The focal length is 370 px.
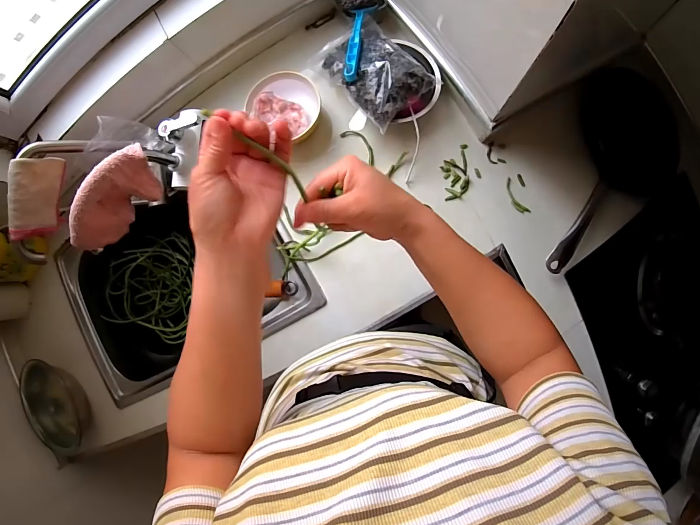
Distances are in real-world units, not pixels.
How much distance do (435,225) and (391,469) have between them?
0.729 ft

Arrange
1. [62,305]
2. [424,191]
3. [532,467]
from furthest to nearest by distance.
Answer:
1. [62,305]
2. [424,191]
3. [532,467]

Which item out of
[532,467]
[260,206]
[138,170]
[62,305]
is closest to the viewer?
[532,467]

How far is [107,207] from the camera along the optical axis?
0.47m

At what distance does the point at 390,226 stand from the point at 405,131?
13.48 inches

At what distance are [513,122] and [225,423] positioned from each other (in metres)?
0.67

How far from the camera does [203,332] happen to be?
0.29 meters

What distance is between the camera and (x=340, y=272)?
2.161 feet

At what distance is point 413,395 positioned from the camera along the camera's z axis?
0.879 ft

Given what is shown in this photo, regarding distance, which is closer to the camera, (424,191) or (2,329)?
(424,191)

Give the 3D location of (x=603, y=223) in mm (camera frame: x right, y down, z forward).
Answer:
(491, -67, 595)

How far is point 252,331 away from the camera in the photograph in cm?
30.9

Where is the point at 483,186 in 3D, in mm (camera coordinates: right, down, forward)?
(242, -133, 628)

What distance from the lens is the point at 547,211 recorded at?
2.024 ft

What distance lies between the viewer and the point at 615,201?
1.938 ft

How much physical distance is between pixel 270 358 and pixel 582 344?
605 millimetres

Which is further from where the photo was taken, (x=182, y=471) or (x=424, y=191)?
(x=424, y=191)

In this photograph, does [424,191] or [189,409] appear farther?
[424,191]

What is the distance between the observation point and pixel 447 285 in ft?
1.20

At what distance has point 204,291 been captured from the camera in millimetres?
288

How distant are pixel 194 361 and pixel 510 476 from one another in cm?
26.5

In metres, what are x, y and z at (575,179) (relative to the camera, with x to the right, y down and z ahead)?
(0.437, -0.152, 0.608)

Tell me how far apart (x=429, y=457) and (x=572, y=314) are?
1.777 feet
